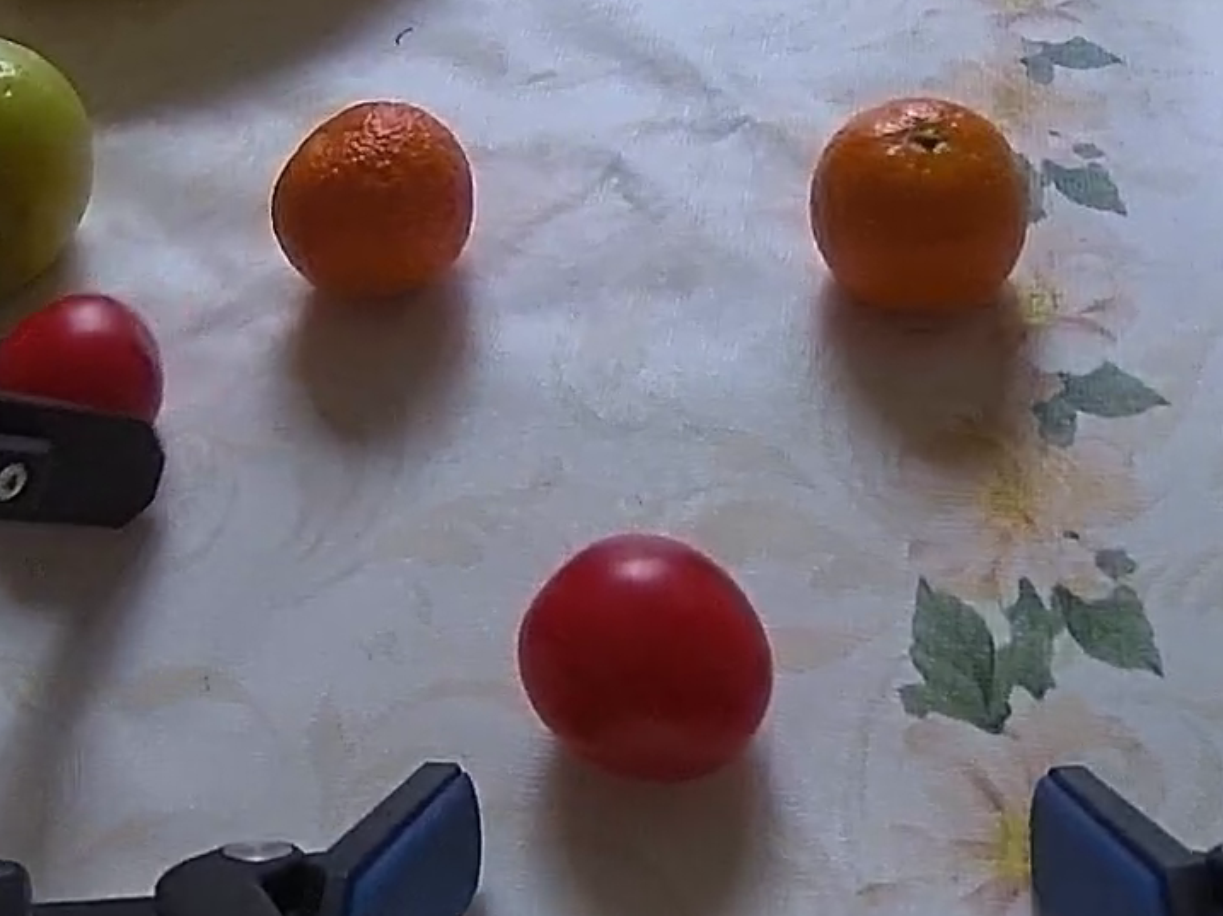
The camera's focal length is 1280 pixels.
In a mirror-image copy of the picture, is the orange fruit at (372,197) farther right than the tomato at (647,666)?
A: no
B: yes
B
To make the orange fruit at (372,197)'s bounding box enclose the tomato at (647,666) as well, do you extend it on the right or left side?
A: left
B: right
B
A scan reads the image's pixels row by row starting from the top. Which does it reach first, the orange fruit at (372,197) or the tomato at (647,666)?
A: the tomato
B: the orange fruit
B
